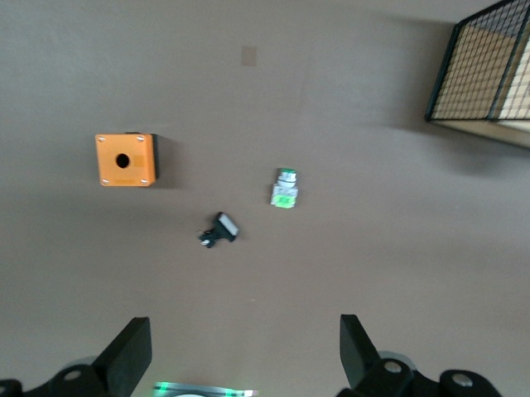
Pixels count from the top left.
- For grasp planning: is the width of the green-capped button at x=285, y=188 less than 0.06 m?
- yep
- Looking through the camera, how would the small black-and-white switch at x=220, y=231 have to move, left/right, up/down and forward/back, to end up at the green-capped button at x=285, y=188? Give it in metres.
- right 0.108 m / up 0.072 m / back 0.004 m
